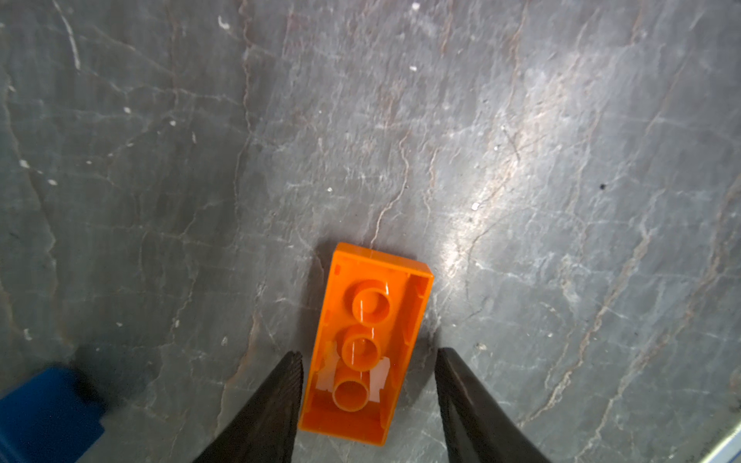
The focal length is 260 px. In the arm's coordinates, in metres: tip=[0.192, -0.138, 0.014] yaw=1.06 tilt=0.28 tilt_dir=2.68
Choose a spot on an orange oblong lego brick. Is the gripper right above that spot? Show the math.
Orange oblong lego brick: at (366, 341)
Where the gripper would land: (370, 368)
Gap right in the image ≈ -0.002 m
Gap up in the image ≈ 0.013 m
Image right, in the arm's axes = (cos(yaw), sin(yaw)) = (cos(1.06), sin(1.06)) = (0.489, 0.872)
Image up, in the arm's axes = (-sin(yaw), cos(yaw)) = (-0.872, 0.489)
Move = gap right × image right + gap up × image up = -0.002 × (0.489, 0.872) + 0.013 × (-0.872, 0.489) = (-0.012, 0.005) m
Goal = tip + move = (0.192, -0.138) + (-0.012, 0.005) = (0.180, -0.133) m
Length of the move = √((-0.012)² + 0.005²) = 0.013 m
Lined up (within 0.02 m)? 0.013 < 0.02, so yes
